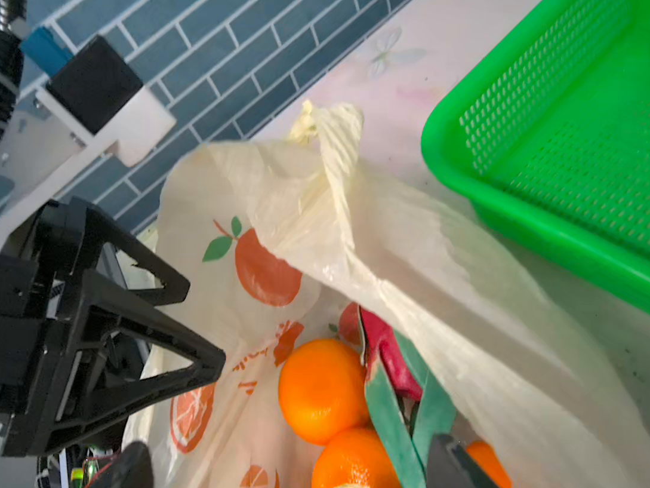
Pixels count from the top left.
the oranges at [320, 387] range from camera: 0.305 m.
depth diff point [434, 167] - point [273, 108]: -0.354 m.
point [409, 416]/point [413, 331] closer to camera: Point [413, 331].
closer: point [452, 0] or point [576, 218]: Point [576, 218].
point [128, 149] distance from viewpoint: 0.162 m.
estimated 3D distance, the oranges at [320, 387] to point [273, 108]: 0.504 m.
